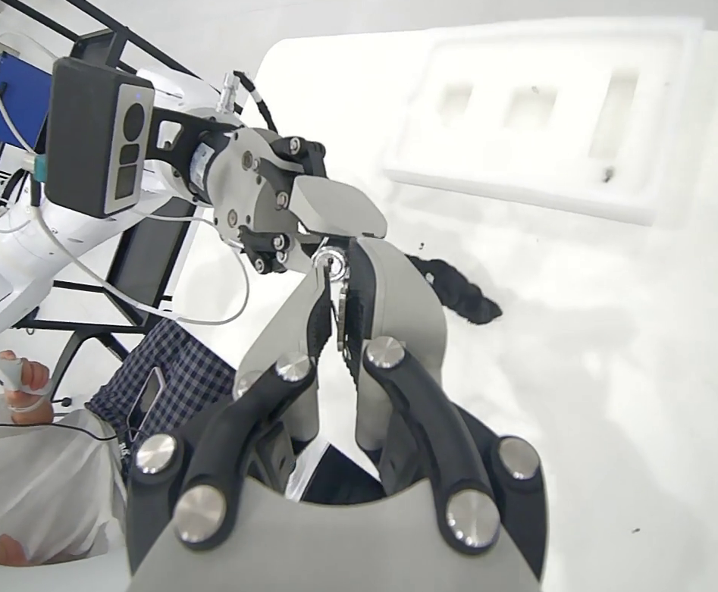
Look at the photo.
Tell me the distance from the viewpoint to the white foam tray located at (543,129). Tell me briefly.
Depth: 0.385 meters.
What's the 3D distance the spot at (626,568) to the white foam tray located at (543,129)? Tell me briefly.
Around 0.440 meters.
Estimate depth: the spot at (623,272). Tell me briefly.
About 0.361 meters from the camera.
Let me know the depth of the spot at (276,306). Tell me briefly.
Looks like 0.583 meters.
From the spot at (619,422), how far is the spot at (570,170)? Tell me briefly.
It's about 0.254 meters.
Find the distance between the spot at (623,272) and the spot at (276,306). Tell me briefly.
Best guess: 0.462 meters.
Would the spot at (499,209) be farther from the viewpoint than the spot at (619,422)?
yes
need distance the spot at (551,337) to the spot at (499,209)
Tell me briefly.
Approximately 0.157 meters.
